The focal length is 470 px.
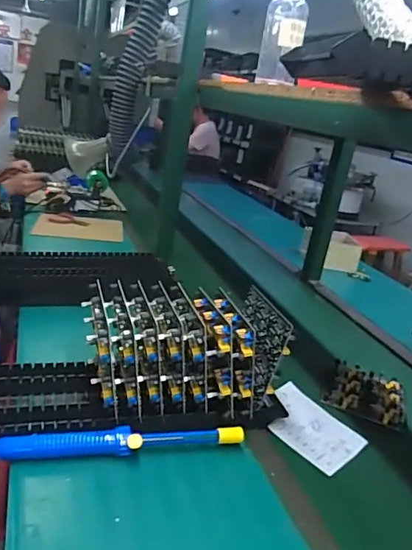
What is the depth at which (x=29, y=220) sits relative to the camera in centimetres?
145.2

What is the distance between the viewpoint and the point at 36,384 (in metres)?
0.667

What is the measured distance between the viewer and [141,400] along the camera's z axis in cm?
62.9

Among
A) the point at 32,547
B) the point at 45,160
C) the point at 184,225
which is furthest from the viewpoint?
the point at 45,160

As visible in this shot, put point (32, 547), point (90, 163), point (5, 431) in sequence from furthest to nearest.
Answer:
point (90, 163) → point (5, 431) → point (32, 547)

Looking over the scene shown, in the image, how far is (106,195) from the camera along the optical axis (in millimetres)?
1632

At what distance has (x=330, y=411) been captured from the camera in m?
0.761

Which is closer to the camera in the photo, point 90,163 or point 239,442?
point 239,442

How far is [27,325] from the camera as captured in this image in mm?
884

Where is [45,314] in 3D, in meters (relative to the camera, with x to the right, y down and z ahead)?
(-0.310, 0.074, 0.909)

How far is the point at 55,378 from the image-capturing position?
678 millimetres

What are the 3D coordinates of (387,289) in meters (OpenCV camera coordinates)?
(0.500, 0.038, 1.329)

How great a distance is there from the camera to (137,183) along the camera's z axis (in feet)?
7.135

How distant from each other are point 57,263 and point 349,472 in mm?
658

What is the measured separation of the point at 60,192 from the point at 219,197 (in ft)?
2.954

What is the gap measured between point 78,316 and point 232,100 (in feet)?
1.626

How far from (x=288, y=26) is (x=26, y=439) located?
2.439ft

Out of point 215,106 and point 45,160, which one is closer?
point 215,106

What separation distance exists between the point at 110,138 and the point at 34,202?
35.6cm

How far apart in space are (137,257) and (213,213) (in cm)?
82.0

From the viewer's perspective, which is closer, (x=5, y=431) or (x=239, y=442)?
(x=5, y=431)

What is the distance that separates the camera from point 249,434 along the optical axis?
672mm

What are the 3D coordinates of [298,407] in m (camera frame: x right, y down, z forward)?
(0.141, 0.201, 0.744)
